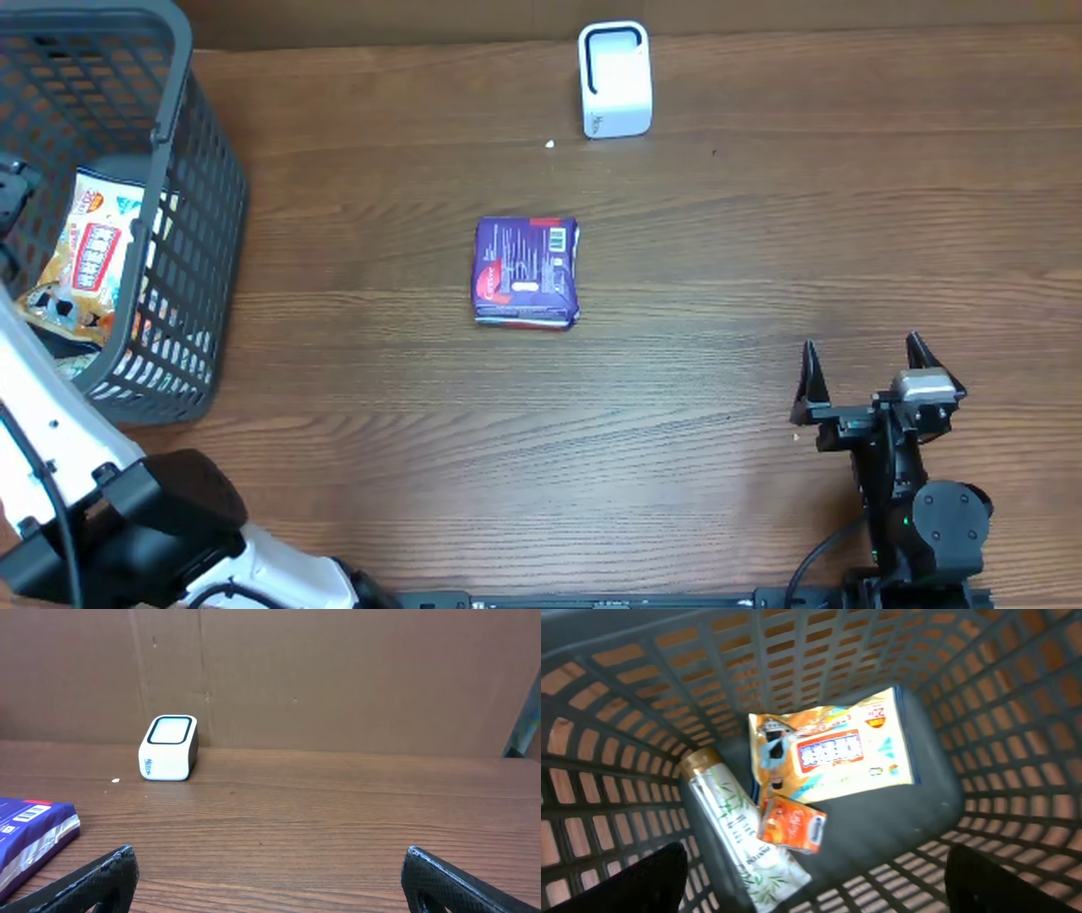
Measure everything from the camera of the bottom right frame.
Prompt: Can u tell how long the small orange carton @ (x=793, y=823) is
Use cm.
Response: It's about 7.7 centimetres long.

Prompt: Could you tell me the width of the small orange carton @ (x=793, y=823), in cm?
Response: Around 5.3 centimetres across.

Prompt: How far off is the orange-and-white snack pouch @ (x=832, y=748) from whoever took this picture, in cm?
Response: Depth: 35.3 centimetres.

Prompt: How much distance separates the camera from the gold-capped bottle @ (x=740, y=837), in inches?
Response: 12.7 inches from the camera.

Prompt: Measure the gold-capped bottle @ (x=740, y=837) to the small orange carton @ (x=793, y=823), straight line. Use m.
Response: They're about 0.065 metres apart.

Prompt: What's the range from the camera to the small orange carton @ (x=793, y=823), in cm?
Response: It's 32.7 centimetres away.

